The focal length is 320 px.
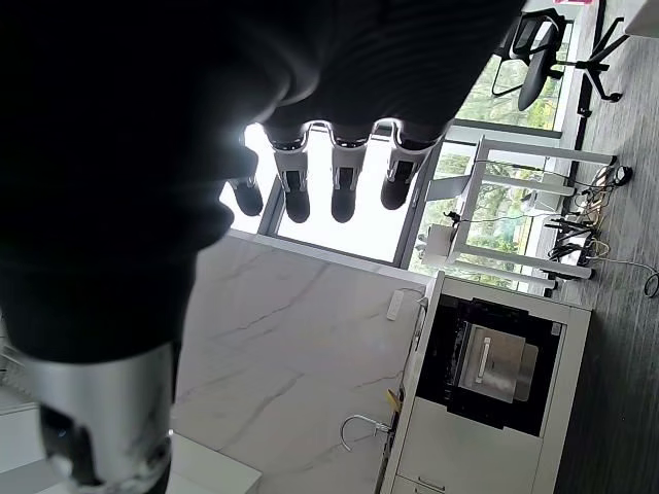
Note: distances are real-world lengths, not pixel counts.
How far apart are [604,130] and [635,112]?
0.292m

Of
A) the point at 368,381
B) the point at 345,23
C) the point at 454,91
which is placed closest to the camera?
the point at 345,23

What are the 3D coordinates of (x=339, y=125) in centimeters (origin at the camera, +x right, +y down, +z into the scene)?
(0.7, -4.0, 9.3)

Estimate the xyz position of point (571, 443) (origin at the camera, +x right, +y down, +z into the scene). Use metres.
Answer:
(1.153, 0.807, 1.454)

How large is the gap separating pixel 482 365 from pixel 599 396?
503 millimetres

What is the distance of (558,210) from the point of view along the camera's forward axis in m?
2.239

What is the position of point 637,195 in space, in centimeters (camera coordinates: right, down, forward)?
(147.9, -31.6, 147.6)

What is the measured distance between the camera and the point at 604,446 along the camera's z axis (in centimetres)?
124.9

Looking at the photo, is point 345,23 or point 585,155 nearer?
point 345,23

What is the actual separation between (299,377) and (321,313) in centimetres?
48.8

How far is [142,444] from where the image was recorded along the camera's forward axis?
64mm

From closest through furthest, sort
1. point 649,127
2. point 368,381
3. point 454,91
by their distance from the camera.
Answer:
point 454,91 < point 649,127 < point 368,381

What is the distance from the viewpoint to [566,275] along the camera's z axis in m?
1.882

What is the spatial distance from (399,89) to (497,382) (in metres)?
1.586

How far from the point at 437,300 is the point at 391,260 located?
1099mm

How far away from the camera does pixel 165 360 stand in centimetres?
6.6

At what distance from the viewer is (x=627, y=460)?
111.6 centimetres

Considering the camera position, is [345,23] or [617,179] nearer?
[345,23]

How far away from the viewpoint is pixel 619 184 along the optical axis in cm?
163.1

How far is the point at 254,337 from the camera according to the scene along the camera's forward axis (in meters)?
2.514

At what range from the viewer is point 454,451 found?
5.248 feet

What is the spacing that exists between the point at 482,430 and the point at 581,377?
524mm

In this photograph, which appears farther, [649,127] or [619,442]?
[649,127]
